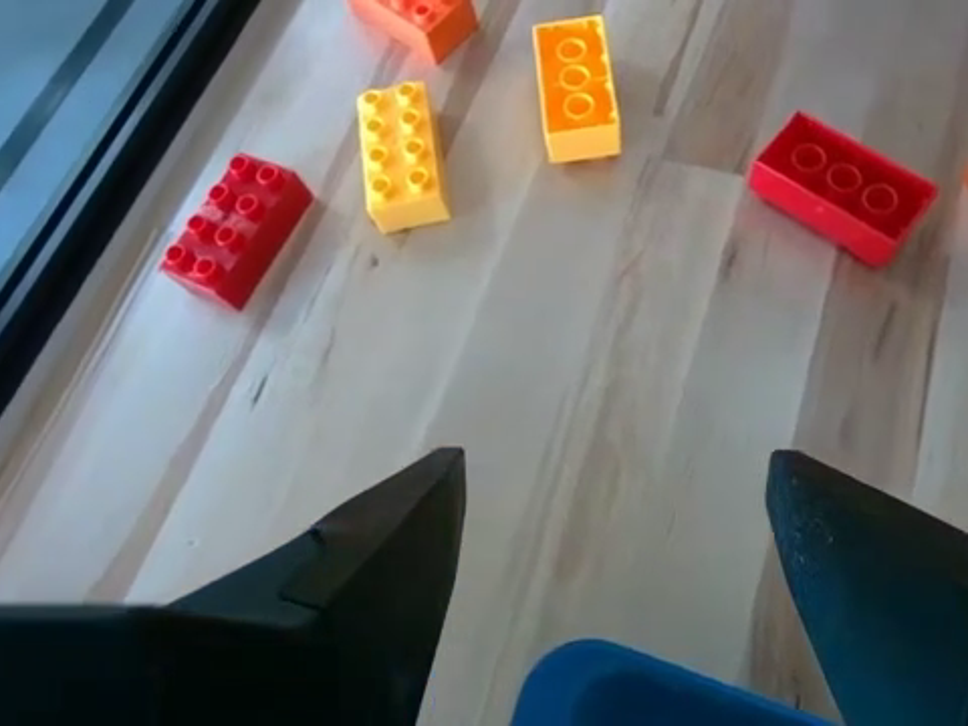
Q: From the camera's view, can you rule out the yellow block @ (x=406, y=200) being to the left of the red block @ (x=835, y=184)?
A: no
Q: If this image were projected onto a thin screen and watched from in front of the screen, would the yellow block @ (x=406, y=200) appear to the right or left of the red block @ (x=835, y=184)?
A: left
